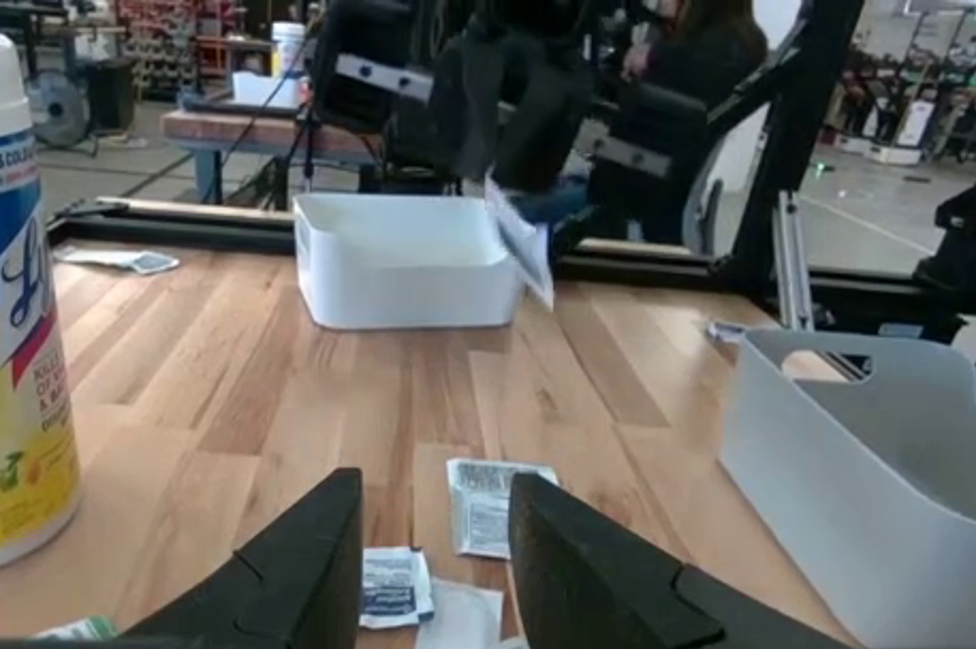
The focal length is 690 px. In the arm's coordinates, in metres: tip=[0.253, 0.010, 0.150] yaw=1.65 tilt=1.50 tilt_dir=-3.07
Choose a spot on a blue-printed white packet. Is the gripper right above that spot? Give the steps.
Blue-printed white packet: at (398, 594)
Spot straight below the gripper: below the image
Gap right in the image ≈ 0.003 m
Gap up in the image ≈ 0.155 m
Image right, in the arm's axes = (cos(yaw), sin(yaw)) = (cos(1.65), sin(1.65)) = (-0.079, 0.997)
Image up, in the arm's axes = (-sin(yaw), cos(yaw)) = (-0.997, -0.079)
Move = gap right × image right + gap up × image up = 0.003 × (-0.079, 0.997) + 0.155 × (-0.997, -0.079) = (-0.155, -0.009) m
Goal = tip + move = (0.253, 0.010) + (-0.155, -0.009) = (0.098, 0.001) m
Length of the move = √((-0.155)² + (-0.009)²) = 0.155 m
Lined up (within 0.02 m)? 0.155 ≥ 0.02, so no
